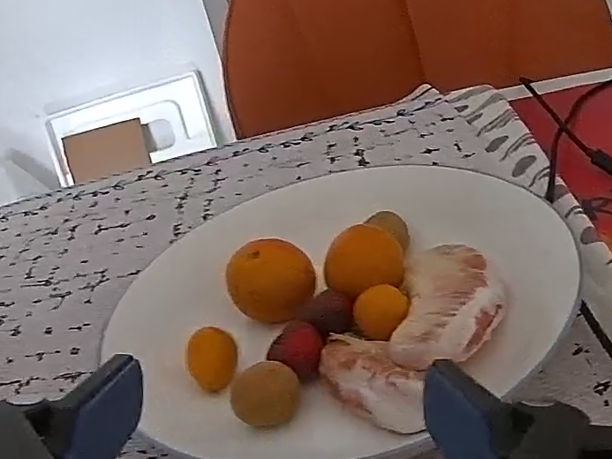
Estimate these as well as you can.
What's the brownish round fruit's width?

28 millimetres.

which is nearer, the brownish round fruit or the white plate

The brownish round fruit.

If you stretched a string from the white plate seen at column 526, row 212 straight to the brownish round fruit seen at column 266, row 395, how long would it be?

140 millimetres.

